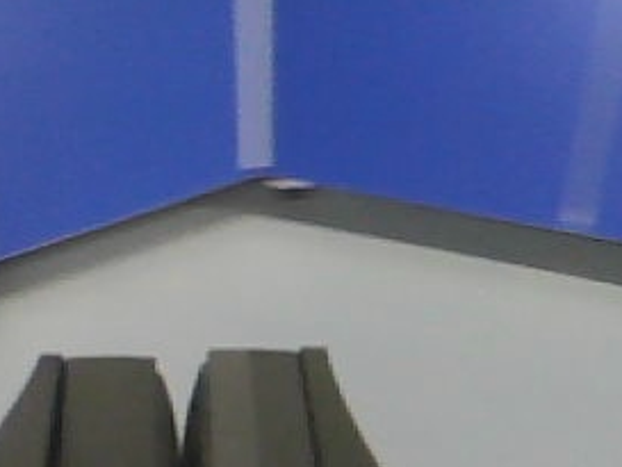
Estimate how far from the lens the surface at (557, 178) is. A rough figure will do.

4 feet

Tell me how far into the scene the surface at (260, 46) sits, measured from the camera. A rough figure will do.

4 feet

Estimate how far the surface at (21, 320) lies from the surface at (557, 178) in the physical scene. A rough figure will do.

2 feet

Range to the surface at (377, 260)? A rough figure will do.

5 feet

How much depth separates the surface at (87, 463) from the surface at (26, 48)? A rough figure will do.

3 feet

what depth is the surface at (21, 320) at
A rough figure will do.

4 feet

